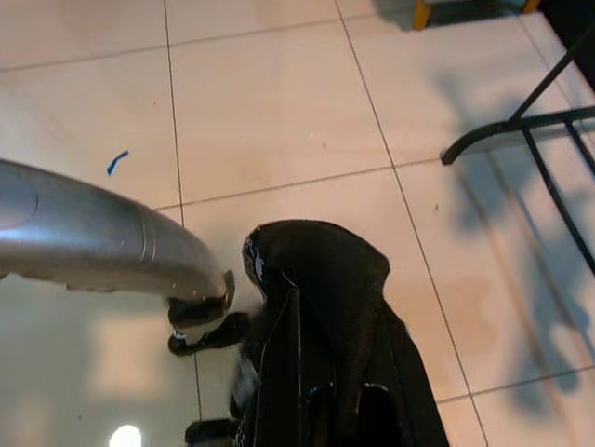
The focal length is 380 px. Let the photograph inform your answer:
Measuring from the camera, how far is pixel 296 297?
0.084 m

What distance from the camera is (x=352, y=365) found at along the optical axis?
67mm

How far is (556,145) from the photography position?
37.02 inches

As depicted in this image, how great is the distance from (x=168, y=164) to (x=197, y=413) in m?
0.521

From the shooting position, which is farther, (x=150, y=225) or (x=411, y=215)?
(x=411, y=215)

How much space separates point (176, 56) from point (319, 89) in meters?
0.369

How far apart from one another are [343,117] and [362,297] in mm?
878

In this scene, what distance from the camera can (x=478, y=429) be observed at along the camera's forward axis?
0.698 metres

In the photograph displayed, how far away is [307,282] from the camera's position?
0.284 feet

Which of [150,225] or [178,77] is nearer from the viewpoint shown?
[150,225]

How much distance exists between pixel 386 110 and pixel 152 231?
2.411 feet

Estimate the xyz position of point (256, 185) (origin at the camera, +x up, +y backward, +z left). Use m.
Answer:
(0.078, -0.844, 0.092)

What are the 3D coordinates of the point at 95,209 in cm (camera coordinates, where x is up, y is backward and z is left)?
(1.0, -30.2, 16.2)

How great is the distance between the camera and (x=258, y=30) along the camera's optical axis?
989mm

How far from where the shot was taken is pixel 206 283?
0.446 meters

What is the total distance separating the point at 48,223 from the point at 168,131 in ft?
2.132

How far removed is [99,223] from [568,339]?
862mm

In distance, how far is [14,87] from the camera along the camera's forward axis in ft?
2.975

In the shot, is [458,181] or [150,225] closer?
[150,225]

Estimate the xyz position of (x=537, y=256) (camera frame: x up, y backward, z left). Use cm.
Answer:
(-7.8, -82.2, -52.8)

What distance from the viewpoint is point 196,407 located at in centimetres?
70.1
